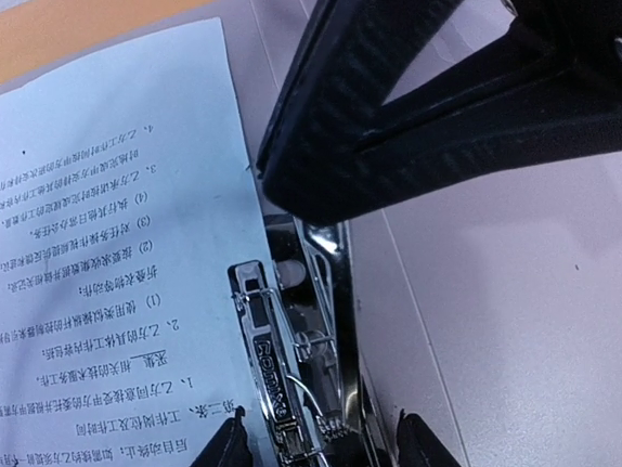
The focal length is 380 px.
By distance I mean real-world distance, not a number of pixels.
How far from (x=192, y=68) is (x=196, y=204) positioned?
0.053m

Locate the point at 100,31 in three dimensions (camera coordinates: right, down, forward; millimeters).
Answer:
(-95, -92, 139)

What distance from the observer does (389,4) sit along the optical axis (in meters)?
0.038

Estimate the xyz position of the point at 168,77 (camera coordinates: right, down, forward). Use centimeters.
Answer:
(-5.2, -5.7, 12.5)

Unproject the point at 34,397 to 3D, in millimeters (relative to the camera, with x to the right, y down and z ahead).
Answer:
(-92, 53, 96)

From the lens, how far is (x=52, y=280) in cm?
10.7

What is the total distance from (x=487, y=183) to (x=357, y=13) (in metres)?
0.097

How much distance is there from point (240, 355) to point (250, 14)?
0.128 meters

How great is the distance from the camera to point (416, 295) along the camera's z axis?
0.111 metres

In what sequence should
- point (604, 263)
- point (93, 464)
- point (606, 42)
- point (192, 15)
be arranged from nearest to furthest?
point (606, 42) → point (93, 464) → point (604, 263) → point (192, 15)

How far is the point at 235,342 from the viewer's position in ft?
0.331

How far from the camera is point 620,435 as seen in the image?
97 mm

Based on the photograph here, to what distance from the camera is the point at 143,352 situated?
0.100 m

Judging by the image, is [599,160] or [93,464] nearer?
[93,464]

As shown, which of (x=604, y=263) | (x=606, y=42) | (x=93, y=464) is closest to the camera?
(x=606, y=42)

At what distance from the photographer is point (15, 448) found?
0.090 m

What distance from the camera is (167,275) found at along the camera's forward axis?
0.107 metres

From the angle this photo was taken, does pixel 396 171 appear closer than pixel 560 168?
Yes

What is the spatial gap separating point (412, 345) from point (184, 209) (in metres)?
0.079

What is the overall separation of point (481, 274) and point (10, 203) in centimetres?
17.1

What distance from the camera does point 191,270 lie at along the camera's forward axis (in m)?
0.107

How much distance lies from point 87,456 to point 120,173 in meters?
0.093

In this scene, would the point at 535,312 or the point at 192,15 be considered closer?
the point at 535,312
